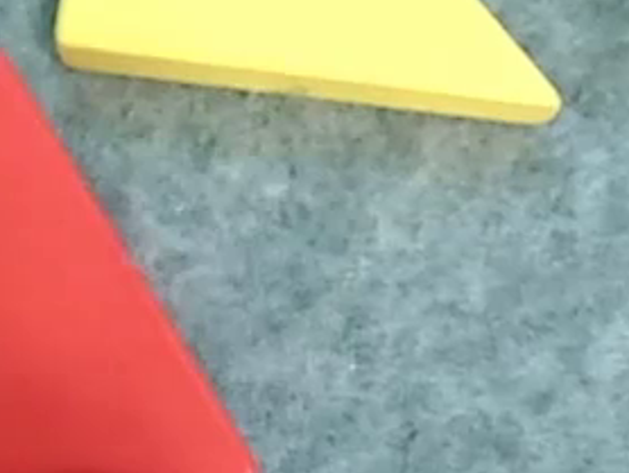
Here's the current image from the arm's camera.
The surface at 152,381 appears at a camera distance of 128 mm.
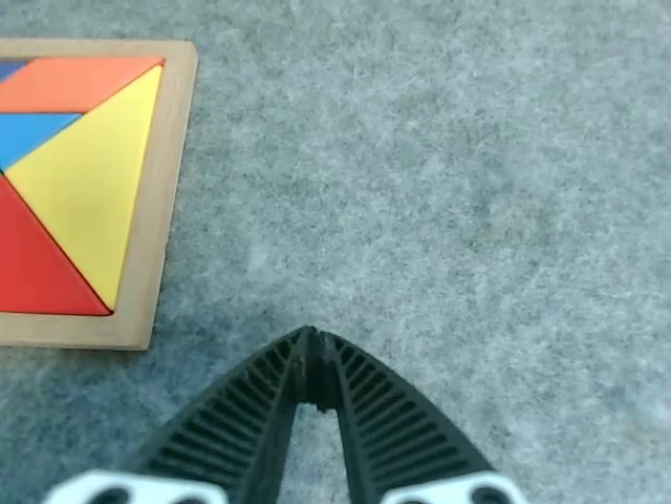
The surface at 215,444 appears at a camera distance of 86 mm.
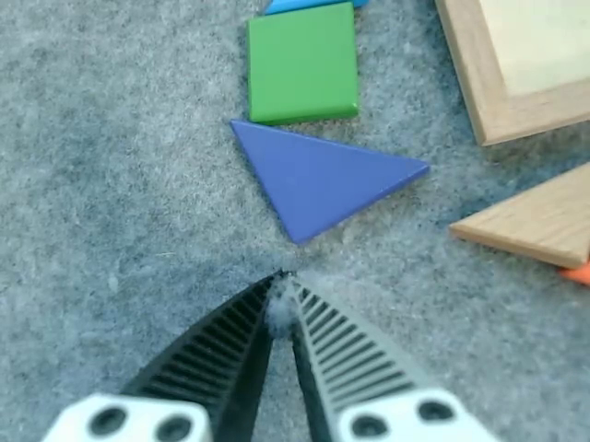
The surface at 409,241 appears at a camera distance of 128 mm.
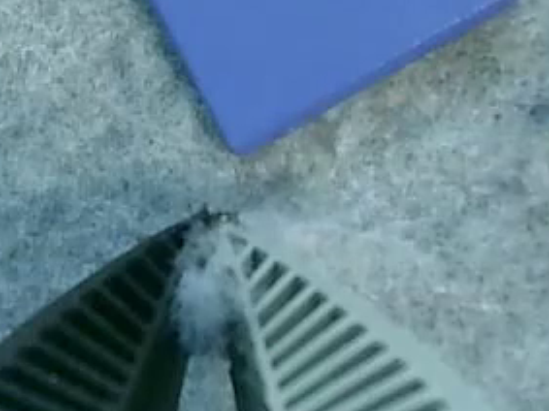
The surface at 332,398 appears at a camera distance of 92 mm.
